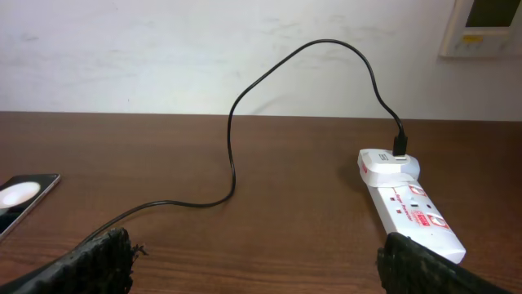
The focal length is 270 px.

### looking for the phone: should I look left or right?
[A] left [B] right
[A]

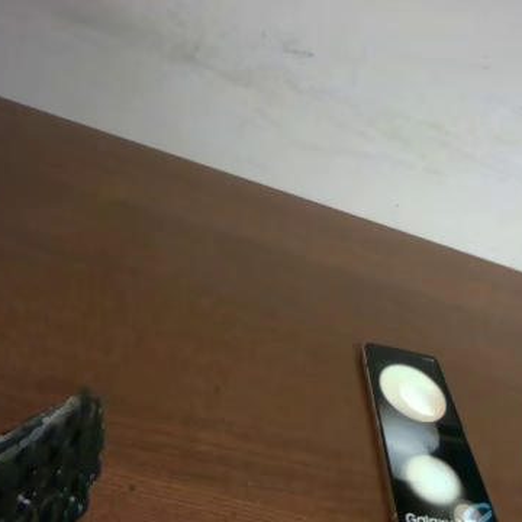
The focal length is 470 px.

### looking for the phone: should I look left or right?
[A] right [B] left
[A]

